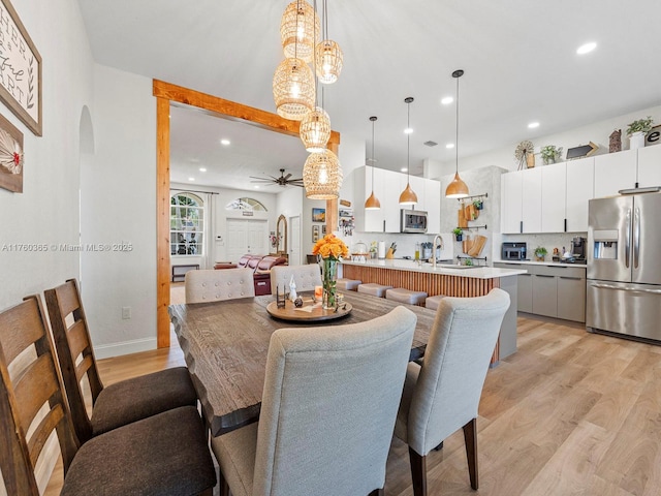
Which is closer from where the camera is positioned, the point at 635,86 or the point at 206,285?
the point at 206,285

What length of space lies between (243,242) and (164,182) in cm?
686

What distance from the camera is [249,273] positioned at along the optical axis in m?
2.52

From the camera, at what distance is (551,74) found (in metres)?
3.07

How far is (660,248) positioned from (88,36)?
6.29m

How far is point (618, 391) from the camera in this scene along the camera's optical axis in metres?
2.35

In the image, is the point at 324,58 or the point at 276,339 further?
the point at 324,58

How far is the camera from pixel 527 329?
404 centimetres

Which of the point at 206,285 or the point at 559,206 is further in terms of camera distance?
the point at 559,206

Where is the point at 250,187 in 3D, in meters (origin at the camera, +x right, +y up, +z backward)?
(-2.62, 1.98, -9.45)

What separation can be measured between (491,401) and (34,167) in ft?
10.4

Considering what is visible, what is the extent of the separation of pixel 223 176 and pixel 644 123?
8131 mm

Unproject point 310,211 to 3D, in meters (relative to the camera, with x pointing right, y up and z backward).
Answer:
(-0.62, 1.13, -8.86)

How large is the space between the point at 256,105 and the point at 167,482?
3962 mm

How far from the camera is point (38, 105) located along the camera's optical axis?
1388 millimetres

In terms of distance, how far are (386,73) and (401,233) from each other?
2998 mm

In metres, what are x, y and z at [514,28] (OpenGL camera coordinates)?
(1.54, 1.84, -2.42)

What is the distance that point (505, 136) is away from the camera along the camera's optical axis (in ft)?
16.0

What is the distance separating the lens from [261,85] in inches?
131

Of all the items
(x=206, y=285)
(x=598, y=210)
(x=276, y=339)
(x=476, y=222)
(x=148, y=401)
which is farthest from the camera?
(x=476, y=222)

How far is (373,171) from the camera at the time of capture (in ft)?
16.1

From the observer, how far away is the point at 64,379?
3.88 feet

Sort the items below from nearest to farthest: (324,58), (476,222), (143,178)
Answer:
(324,58) → (143,178) → (476,222)
